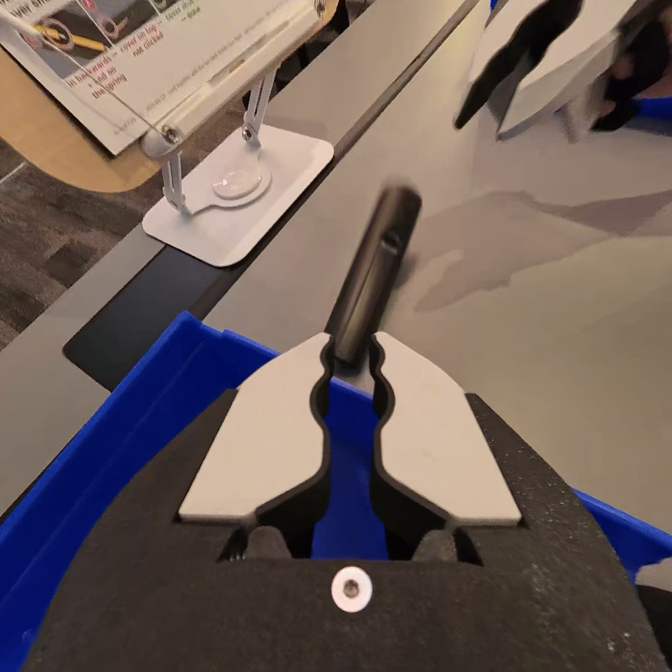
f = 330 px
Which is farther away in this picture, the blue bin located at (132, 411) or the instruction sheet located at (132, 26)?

the instruction sheet

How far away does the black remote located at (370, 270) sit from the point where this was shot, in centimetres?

30.2 cm

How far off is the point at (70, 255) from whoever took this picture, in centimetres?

162.8 cm

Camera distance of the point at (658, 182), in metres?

0.331 m

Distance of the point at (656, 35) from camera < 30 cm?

yes

